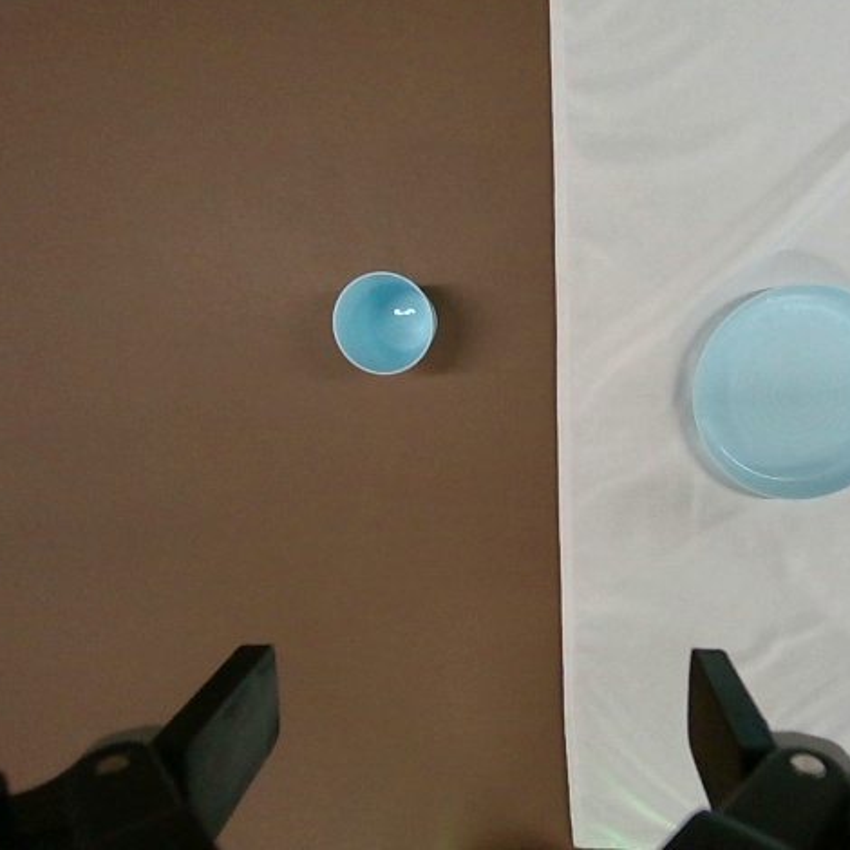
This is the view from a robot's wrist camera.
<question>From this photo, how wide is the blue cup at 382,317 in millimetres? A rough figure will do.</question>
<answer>about 87 mm</answer>
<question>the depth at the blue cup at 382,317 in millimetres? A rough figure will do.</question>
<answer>about 583 mm</answer>
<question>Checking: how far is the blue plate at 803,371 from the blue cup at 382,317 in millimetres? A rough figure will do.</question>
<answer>about 360 mm</answer>
